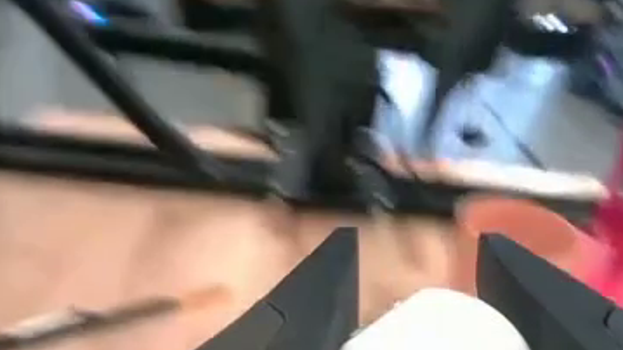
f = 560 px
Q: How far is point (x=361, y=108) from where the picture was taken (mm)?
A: About 558 millimetres
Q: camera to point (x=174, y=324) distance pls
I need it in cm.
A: About 41.4 centimetres
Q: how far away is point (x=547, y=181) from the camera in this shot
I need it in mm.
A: About 737 millimetres
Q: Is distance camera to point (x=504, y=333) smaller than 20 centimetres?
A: Yep
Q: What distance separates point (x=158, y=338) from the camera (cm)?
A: About 40.0 centimetres
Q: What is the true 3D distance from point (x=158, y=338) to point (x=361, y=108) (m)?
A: About 0.285 metres
